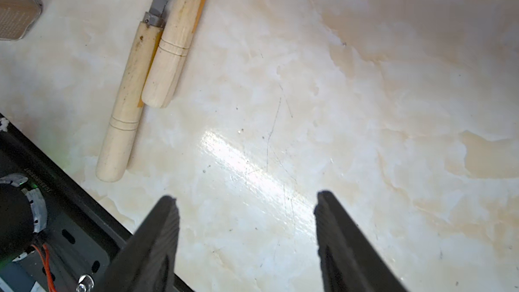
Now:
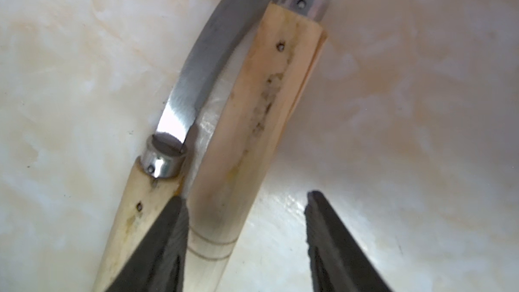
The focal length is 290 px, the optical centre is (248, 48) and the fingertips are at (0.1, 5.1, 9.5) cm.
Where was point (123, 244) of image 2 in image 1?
[134, 56]
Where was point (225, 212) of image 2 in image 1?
[177, 30]
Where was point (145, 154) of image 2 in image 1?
[144, 16]
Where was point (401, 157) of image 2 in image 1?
[259, 11]
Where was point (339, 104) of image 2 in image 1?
out of view
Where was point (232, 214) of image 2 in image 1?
[181, 31]
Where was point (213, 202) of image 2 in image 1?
[171, 26]
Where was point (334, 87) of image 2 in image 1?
out of view
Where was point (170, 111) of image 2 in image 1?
[156, 0]
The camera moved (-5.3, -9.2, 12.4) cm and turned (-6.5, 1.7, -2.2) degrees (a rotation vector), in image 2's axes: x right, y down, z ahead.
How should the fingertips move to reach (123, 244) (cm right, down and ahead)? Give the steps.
Match in image 1: (134, 56)
Lens distortion: small
Corrected for the turn = (134, 56) rotated by (6.5, -1.7, 2.2) degrees = (124, 18)
Parallax in y = 18 - 244 = -226 px
Pixels from centre = 18 - 48 = -30 px
Depth = (focal length * move down - pixels from centre * move ahead) / parallax = (290 * (-9.2) - (-30) * 12.4) / (-226) = (-2668 - (-372)) / (-226) = -2296 / (-226) = 10.2 cm
Right of the camera: about -4.4 cm
Down from the camera: about 6.4 cm
From the fingertips = (right, down, depth) - fingertips = (-4.4, 6.4, 10.2) - (0.1, 5.1, 9.5) = (-4.5, 1.3, 0.7) cm
Between the fingers? maybe
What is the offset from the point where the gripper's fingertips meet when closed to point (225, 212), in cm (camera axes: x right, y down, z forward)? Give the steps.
Match in image 1: (177, 30)
Lens distortion: small
Corrected for the turn = (177, 30) rotated by (6.5, -1.7, 2.2) degrees = (168, -7)
Parallax in y = -7 - 212 = -219 px
Pixels from centre = -7 - 48 = -55 px
Depth = (focal length * move down - pixels from centre * move ahead) / parallax = (290 * (-9.2) - (-55) * 12.4) / (-219) = (-2668 - (-682)) / (-219) = -1986 / (-219) = 9.1 cm
Right of the camera: about -0.7 cm
Down from the camera: about 4.8 cm
From the fingertips = (right, down, depth) - fingertips = (-0.7, 4.8, 9.1) - (0.1, 5.1, 9.5) = (-0.8, -0.3, -0.4) cm
Between the fingers? yes
